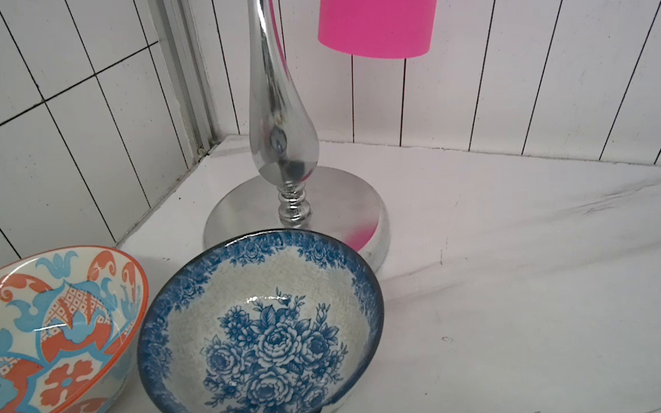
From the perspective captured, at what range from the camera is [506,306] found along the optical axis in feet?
0.823

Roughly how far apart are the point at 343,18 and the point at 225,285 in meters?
0.190

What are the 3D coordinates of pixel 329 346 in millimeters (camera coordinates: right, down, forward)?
(0, 77, 219)

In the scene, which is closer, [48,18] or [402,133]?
[48,18]

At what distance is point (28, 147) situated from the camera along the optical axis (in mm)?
304

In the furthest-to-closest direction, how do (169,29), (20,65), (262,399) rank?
(169,29), (20,65), (262,399)

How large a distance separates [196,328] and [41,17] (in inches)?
10.72

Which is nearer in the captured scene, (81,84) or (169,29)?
(81,84)

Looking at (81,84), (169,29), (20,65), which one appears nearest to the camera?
(20,65)

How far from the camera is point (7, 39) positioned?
0.287 m

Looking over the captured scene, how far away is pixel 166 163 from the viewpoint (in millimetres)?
460

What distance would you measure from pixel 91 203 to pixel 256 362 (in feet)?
0.818

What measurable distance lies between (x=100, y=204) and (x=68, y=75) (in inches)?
4.34

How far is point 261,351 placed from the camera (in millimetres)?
225

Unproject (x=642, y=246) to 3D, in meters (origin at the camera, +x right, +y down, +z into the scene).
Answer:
(0.228, 0.028, 0.288)

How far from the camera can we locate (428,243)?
303 millimetres

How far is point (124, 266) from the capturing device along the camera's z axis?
0.230 meters

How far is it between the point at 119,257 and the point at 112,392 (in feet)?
0.257

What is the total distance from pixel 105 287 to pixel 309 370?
0.460ft

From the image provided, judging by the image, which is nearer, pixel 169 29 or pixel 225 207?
pixel 225 207

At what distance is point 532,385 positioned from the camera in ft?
0.683

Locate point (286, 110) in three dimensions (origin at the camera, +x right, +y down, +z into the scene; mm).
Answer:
(-29, -57, 254)

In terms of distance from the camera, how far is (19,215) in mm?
299
